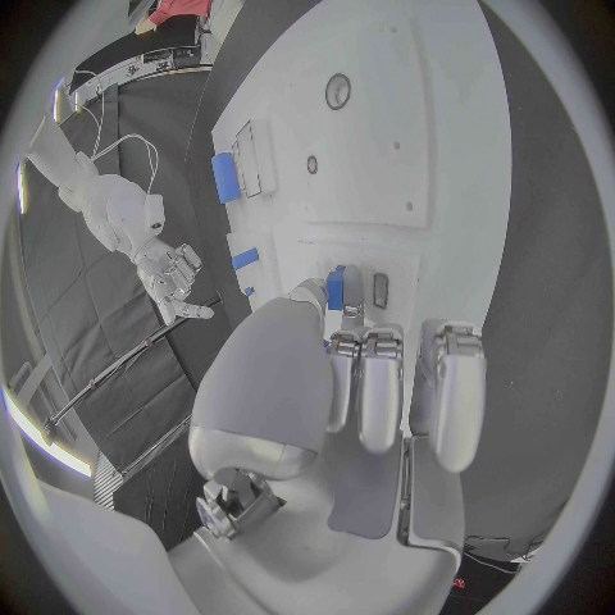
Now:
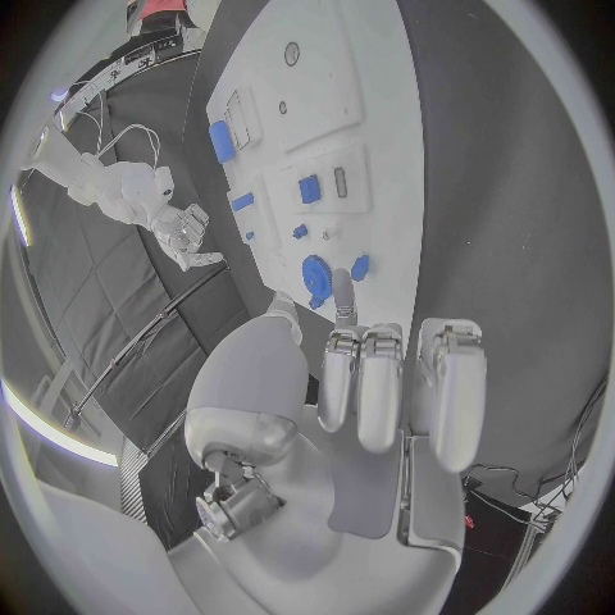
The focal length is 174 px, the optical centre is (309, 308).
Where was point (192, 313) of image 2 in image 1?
[180, 338]
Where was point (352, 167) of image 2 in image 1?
[402, 280]
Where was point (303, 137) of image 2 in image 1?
[336, 215]
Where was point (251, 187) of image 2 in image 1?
[257, 242]
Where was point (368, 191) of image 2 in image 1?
[413, 311]
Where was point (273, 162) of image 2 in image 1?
[288, 225]
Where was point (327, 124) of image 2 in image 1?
[377, 213]
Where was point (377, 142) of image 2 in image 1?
[440, 260]
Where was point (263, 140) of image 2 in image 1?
[277, 194]
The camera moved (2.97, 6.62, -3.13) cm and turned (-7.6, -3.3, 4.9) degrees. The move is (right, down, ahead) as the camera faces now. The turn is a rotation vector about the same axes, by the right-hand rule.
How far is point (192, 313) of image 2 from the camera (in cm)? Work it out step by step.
In image 1: (180, 338)
Lens distortion: too large to triangulate
Estimated depth ≈ 97.7 cm
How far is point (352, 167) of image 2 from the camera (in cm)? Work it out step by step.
In image 1: (402, 280)
Lens distortion: too large to triangulate
Estimated depth ≈ 13.5 cm
